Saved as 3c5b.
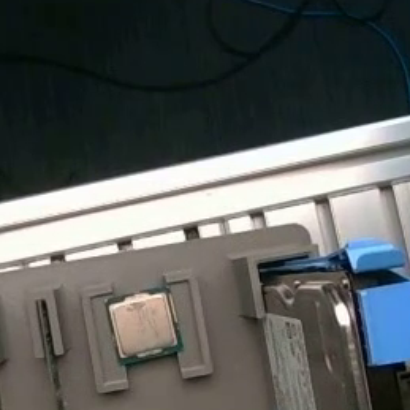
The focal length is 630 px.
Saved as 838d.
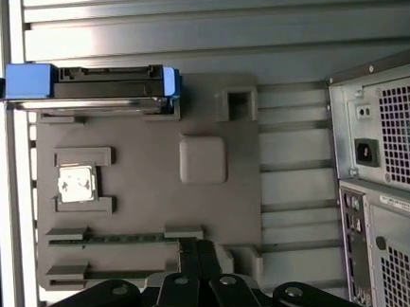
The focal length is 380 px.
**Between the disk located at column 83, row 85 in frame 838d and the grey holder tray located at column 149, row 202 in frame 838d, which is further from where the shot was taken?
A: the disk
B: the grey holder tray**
B

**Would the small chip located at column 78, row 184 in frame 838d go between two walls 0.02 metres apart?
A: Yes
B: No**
B

